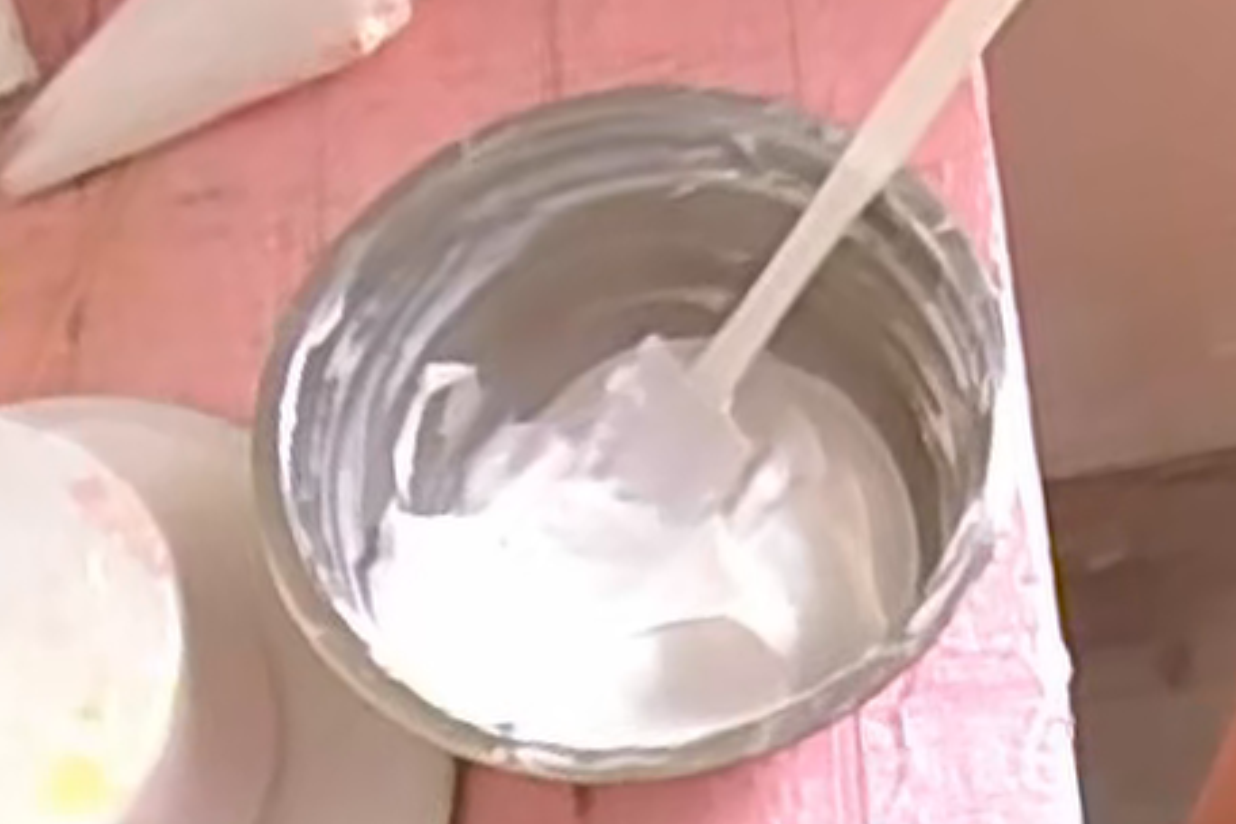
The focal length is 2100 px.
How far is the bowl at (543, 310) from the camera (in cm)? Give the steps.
Edges: (253, 430), (1000, 430)
True size: about 20.5 cm
Size in pixels = 1000 - 253 = 747 px
Distance from the camera = focal length * true size / size in pixels = 2100 * 20.5 / 747 = 57.6 cm
